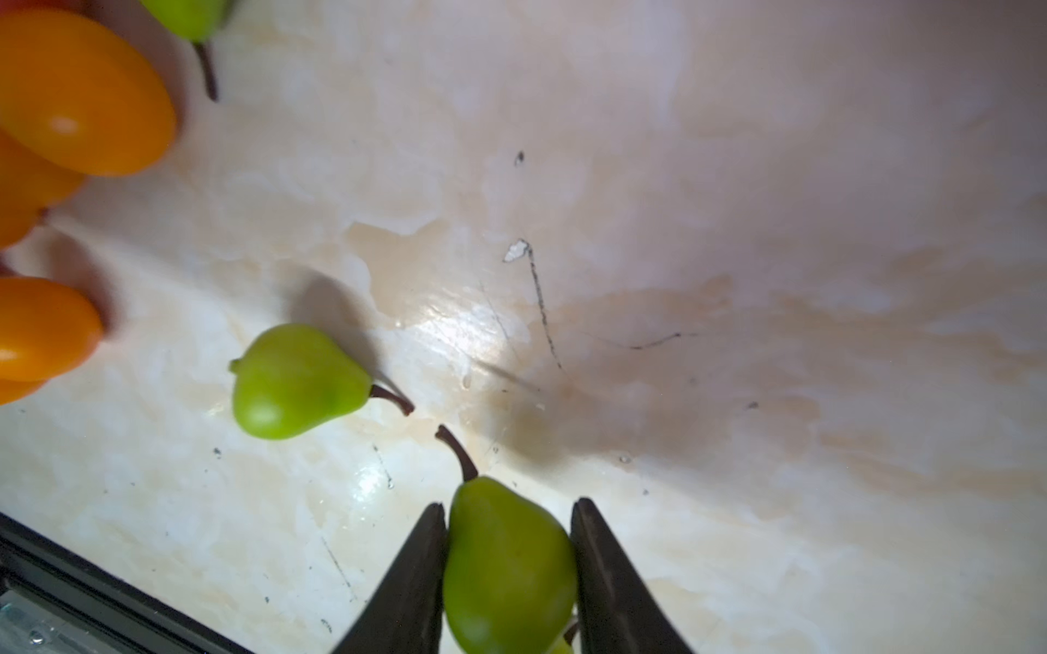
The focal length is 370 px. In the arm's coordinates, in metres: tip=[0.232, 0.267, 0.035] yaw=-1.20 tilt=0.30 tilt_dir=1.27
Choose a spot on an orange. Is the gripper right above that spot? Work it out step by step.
Orange: pixel (85, 101)
Going straight down, the gripper lands at: (505, 520)
Error right in the image ~ -0.095 m
Error up in the image ~ 0.094 m
Image right, in the arm's axes = (cos(yaw), sin(yaw)) = (cos(-1.20), sin(-1.20)) = (0.362, -0.932)
Image up, in the arm's axes = (-sin(yaw), cos(yaw)) = (0.932, 0.362)
Move = error right * image right + error up * image up = -0.095 * (0.362, -0.932) + 0.094 * (0.932, 0.362) = (0.053, 0.123) m
New position = tip + move = (0.232, 0.267) + (0.053, 0.123) = (0.285, 0.390) m
Distance to move = sqrt(0.053**2 + 0.123**2) = 0.134 m
Lined up (within 0.02 m)? 0.134 >= 0.02, so no
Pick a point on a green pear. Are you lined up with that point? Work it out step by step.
Green pear: pixel (300, 385)
Going straight down, the gripper lands at: (505, 520)
Error right in the image ~ -0.054 m
Error up in the image ~ 0.030 m
Image right, in the arm's axes = (cos(yaw), sin(yaw)) = (cos(-1.20), sin(-1.20)) = (0.362, -0.932)
Image up, in the arm's axes = (-sin(yaw), cos(yaw)) = (0.932, 0.362)
Move = error right * image right + error up * image up = -0.054 * (0.362, -0.932) + 0.030 * (0.932, 0.362) = (0.008, 0.061) m
New position = tip + move = (0.232, 0.267) + (0.008, 0.061) = (0.240, 0.328) m
Distance to move = sqrt(0.008**2 + 0.061**2) = 0.062 m
Lined up (within 0.02 m)? 0.062 >= 0.02, so no
